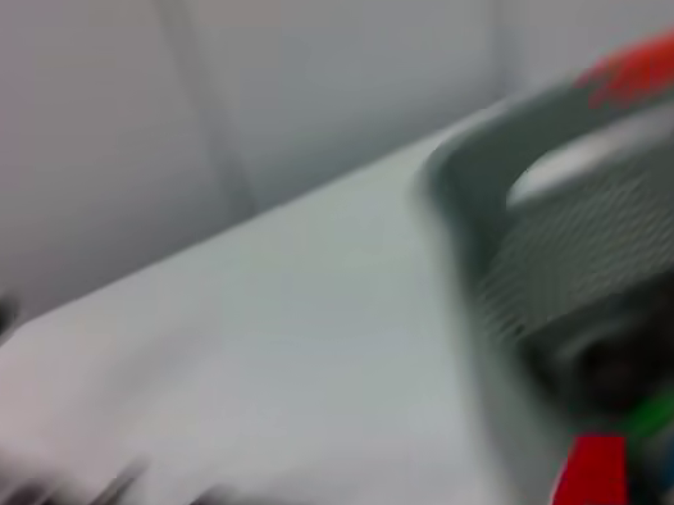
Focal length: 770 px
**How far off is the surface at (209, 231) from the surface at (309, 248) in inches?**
6.9 inches

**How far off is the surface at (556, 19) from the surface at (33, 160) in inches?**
19.7 inches

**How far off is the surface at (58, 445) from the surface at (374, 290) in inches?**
10.6 inches

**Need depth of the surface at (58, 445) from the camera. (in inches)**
23.6 inches

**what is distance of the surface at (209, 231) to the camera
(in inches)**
32.7 inches

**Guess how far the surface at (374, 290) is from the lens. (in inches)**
24.9 inches

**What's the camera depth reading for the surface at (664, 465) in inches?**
17.5 inches

